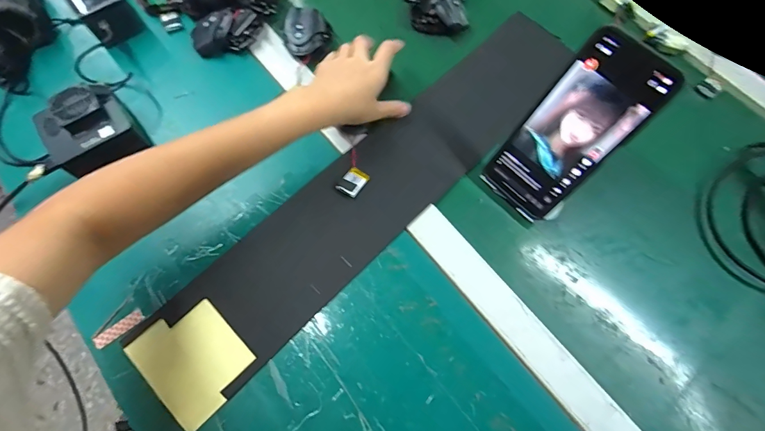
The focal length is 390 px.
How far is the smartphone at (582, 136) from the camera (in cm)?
36.5
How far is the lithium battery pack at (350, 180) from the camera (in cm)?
41.5
